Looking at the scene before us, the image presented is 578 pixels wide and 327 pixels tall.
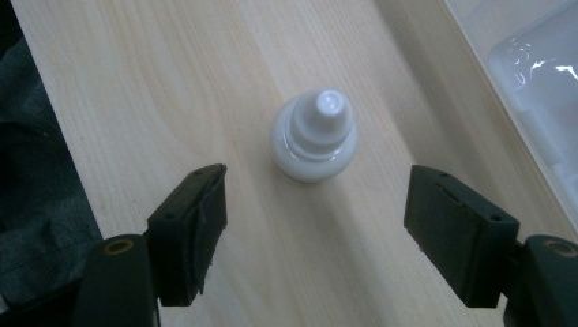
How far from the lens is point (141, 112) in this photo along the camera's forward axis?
15.1 centimetres

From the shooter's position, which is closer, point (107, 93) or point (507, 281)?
point (507, 281)

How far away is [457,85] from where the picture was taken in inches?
6.08

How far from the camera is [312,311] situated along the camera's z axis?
0.142m

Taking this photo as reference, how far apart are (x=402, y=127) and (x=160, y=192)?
0.127 meters

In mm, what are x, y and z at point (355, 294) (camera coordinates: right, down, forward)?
(32, 64, 143)

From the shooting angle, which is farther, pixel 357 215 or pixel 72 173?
pixel 72 173

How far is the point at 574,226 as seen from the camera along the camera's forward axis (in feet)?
0.484

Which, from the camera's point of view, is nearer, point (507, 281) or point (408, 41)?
point (507, 281)

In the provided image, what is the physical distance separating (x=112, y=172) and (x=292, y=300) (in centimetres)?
10.9

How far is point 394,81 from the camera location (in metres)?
0.154

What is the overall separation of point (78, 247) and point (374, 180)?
222 mm

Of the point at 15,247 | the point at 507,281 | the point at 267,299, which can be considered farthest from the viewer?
the point at 15,247

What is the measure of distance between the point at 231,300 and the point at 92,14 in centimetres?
16.5

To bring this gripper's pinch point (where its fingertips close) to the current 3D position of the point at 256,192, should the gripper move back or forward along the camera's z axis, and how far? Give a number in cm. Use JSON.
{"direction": "forward", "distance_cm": 3.5}

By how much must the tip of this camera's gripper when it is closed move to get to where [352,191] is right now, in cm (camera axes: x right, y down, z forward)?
(2.3, 0.8, 3.6)

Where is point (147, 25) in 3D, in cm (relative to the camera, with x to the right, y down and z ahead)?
(-7.5, -7.3, 15.6)

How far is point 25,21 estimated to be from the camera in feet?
0.509

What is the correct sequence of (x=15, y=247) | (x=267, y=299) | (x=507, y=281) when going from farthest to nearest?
(x=15, y=247) → (x=267, y=299) → (x=507, y=281)

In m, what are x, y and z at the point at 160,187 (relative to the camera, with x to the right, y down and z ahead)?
(-0.064, 0.012, 0.147)

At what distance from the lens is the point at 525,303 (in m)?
0.062

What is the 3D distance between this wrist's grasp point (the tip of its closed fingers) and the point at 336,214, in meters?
0.042

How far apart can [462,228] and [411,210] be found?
0.086 ft

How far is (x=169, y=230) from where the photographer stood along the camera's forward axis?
67 millimetres

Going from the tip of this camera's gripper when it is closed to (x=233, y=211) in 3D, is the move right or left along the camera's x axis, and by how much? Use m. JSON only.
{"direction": "left", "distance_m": 0.036}

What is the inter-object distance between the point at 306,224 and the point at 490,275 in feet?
0.282

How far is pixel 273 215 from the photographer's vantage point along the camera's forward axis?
0.147 m
